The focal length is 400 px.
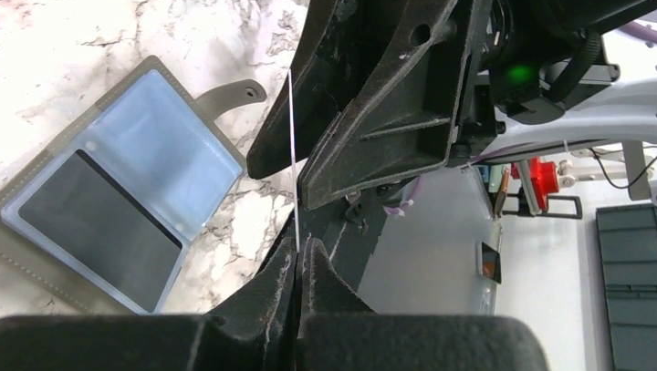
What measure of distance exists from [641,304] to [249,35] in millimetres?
2602

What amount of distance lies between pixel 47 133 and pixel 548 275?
110.41 inches

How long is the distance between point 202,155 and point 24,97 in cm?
10.6

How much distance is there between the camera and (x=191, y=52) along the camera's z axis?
29.6 centimetres

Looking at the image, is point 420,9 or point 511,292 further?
point 511,292

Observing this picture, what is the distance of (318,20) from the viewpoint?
184mm

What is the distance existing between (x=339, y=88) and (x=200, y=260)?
0.527ft

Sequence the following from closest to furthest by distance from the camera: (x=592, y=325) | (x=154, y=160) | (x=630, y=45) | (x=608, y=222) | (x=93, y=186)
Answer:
(x=93, y=186) → (x=154, y=160) → (x=630, y=45) → (x=592, y=325) → (x=608, y=222)

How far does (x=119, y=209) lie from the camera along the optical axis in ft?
0.726

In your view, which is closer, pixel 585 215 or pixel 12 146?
pixel 12 146

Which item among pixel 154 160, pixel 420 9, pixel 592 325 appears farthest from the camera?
pixel 592 325

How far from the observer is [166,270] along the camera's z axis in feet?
0.775

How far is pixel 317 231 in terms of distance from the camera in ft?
1.280

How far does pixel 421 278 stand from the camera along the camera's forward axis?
561 millimetres

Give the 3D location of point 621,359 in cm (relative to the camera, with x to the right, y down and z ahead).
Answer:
(151.8, 90.3, 202.2)

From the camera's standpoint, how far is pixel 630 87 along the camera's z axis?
30.7 centimetres

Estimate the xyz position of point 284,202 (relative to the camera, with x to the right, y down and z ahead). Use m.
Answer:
(-0.040, 0.016, 0.356)

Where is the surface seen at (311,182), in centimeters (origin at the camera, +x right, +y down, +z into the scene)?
(-0.7, -0.1, 15.7)

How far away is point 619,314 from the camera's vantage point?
2142 millimetres

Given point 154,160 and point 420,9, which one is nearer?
point 420,9

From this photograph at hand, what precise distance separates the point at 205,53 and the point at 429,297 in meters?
0.449

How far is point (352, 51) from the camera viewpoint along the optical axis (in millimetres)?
194

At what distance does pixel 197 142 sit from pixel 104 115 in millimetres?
64
